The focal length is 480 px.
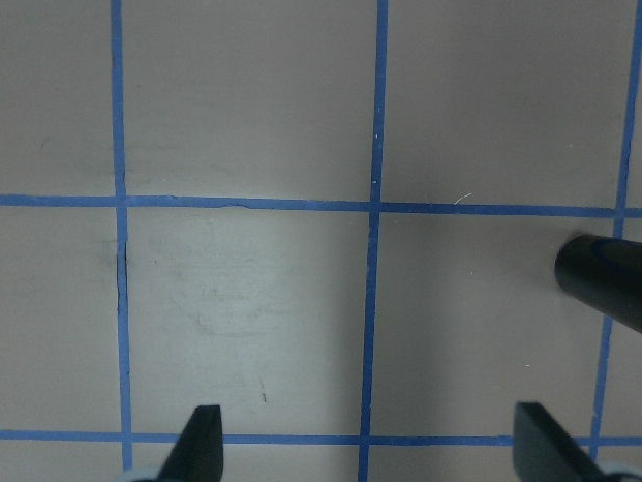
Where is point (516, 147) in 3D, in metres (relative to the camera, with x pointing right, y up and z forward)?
(0.187, 0.090, 0.455)

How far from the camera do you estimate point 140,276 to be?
0.467 meters

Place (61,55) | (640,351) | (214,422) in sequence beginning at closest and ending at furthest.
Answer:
(214,422)
(61,55)
(640,351)

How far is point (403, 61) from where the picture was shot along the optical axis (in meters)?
0.443

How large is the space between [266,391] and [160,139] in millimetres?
267

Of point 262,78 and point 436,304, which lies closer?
point 262,78

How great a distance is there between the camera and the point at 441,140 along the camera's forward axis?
0.453 m

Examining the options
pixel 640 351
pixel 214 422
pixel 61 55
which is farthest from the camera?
pixel 640 351

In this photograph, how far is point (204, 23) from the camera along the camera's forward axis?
1.434 ft

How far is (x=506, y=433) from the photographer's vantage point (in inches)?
19.39

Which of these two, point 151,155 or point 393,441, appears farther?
point 393,441

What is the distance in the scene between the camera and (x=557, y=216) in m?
0.464

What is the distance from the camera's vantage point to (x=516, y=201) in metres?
0.462

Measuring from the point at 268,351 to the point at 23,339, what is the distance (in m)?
0.240

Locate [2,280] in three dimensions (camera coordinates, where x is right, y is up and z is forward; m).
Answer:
(-0.308, -0.038, 0.466)

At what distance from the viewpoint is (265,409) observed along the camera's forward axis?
1.594ft

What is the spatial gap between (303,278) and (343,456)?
19.2 cm

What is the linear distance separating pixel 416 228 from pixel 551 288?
5.92 inches

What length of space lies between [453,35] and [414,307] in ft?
0.855

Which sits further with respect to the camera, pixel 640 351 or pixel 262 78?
pixel 640 351

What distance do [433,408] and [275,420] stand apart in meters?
0.162

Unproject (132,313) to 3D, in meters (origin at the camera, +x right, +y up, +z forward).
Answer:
(-0.184, -0.071, 0.472)

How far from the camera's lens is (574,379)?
48.6 centimetres
